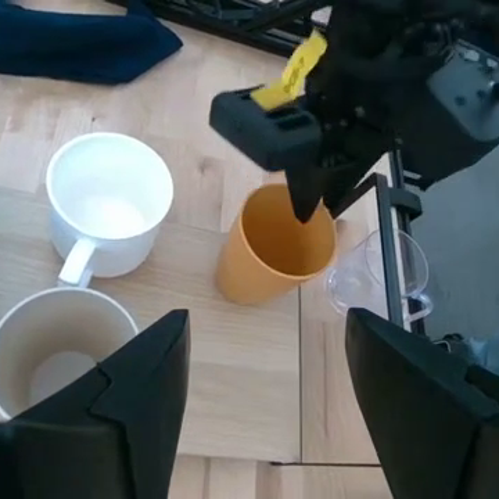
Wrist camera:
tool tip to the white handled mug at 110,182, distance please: 9in
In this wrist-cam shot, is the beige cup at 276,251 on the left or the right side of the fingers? Right
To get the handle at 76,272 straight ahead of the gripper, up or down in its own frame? Down
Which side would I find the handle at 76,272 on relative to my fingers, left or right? Left
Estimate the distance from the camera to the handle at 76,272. 11in
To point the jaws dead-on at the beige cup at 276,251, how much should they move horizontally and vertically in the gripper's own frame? Right 1in, down 3in
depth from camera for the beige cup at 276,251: 16in
